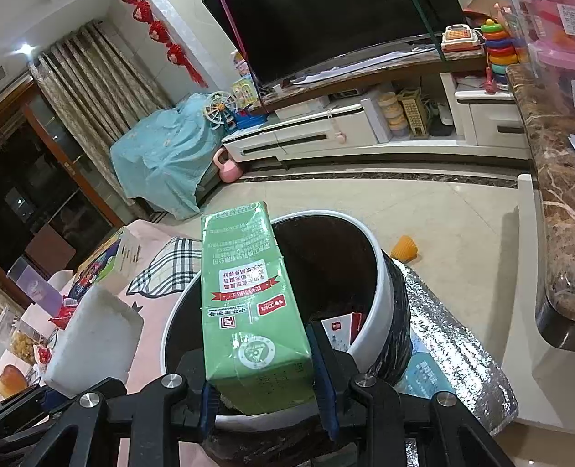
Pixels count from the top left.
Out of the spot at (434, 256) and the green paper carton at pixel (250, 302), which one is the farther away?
The spot at (434, 256)
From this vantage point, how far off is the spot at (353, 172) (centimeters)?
Roughly 132.6 centimeters
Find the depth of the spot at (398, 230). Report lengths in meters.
Roughly 0.913 meters
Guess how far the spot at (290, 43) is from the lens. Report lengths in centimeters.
Roughly 119.4 centimeters
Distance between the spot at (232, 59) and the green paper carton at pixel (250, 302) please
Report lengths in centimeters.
Roughly 208.2 centimeters
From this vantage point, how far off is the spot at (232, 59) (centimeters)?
Roughly 170.0 centimeters
